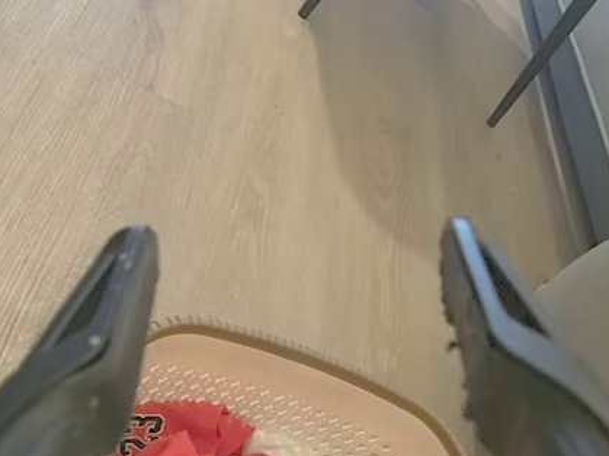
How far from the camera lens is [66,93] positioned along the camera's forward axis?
76.1cm

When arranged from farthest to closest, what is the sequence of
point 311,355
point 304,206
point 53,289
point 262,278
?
point 304,206, point 262,278, point 53,289, point 311,355

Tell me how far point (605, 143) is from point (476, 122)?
22.1 centimetres

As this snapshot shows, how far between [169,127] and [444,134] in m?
0.50

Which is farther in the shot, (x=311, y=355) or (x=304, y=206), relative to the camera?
(x=304, y=206)

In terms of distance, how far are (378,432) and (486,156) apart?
69.8 cm

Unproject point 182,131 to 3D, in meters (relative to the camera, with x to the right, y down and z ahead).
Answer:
(-0.142, -0.113, 0.821)

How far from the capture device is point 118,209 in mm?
710

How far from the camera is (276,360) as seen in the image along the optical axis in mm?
534

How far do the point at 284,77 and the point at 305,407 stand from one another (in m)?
0.55

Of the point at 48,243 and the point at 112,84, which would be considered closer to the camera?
the point at 48,243

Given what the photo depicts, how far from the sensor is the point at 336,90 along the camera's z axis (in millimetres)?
1042

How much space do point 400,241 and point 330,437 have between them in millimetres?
383

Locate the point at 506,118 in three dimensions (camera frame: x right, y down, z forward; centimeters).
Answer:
(37.2, -20.3, 129.6)

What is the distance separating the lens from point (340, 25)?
1150 mm

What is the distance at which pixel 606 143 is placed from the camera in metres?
1.20

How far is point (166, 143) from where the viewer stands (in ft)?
2.62

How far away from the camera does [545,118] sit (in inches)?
54.46

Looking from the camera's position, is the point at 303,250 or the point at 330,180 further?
the point at 330,180

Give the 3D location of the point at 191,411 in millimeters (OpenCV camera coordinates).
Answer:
(-85, 137, 555)

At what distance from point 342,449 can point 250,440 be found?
0.247 feet

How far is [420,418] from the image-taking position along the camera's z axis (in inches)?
22.39

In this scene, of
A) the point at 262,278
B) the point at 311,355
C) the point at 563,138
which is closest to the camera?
the point at 311,355
